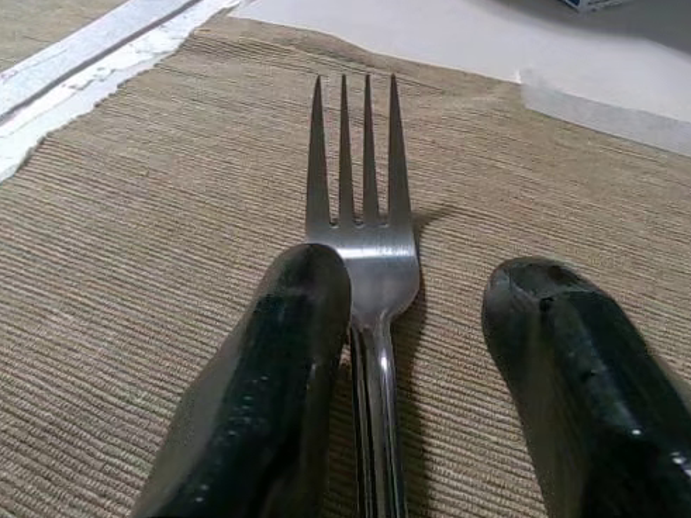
Of the spot at (393, 446) and the silver fork at (362, 231), the more distant from the viewpoint is the silver fork at (362, 231).
Of the spot at (138, 297) and the spot at (246, 189), the more distant from the viewpoint is the spot at (246, 189).
Of the spot at (518, 382) and the spot at (64, 130), the more distant from the viewpoint is the spot at (64, 130).
